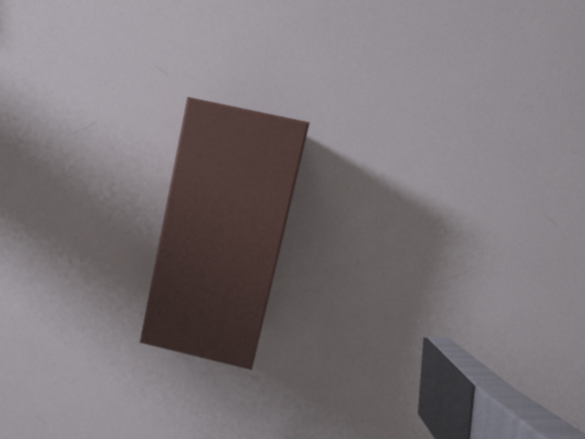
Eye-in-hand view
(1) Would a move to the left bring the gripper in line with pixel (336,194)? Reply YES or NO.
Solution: NO.
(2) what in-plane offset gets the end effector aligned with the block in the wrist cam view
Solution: Right 0.0cm, then up 1.5cm.
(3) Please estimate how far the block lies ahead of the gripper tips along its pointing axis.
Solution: About 10.5cm.
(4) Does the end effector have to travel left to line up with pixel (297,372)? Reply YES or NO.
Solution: NO.
